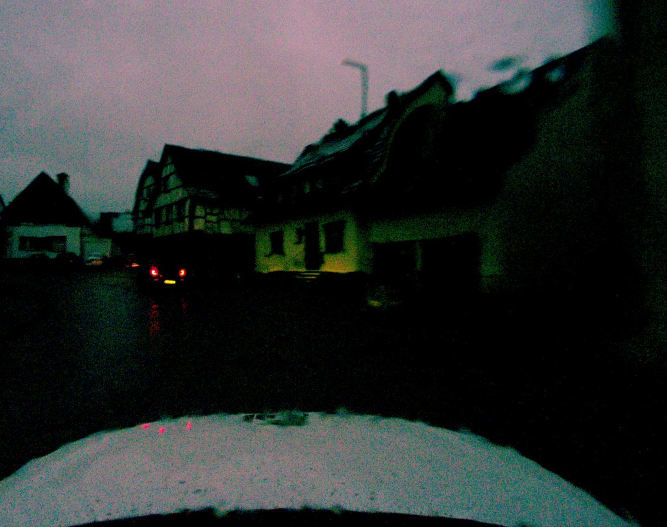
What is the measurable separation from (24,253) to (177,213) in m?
23.8

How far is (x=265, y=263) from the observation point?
24746 mm

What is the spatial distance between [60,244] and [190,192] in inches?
949

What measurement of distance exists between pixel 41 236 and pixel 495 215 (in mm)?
42942

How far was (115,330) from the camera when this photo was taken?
860cm

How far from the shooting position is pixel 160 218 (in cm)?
2921

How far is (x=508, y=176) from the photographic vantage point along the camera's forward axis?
12.2 meters

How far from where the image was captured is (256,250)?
2595 centimetres

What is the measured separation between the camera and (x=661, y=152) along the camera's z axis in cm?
447

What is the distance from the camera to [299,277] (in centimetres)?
2028

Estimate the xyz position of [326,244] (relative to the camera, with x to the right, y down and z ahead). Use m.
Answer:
(-0.44, -0.89, 19.40)

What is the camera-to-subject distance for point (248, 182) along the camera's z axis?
28669 millimetres

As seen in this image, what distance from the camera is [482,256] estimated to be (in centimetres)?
1263

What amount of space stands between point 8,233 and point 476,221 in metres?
15.5

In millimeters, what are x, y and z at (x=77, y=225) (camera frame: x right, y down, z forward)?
(-26723, -3910, 39893)

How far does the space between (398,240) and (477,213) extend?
134 inches

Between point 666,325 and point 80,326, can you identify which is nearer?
point 666,325

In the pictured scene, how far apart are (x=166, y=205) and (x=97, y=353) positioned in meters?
23.4

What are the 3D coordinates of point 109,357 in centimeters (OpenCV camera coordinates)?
(-368, 152, 640)
